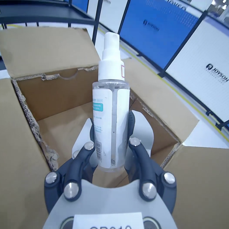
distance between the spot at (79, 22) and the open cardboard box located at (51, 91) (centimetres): 54.2
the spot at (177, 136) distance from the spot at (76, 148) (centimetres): 23.4
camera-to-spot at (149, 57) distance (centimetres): 223.9
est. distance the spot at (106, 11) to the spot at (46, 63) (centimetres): 321.8
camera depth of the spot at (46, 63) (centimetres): 24.6
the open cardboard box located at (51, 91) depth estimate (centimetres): 27.5
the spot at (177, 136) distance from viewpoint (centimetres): 23.9
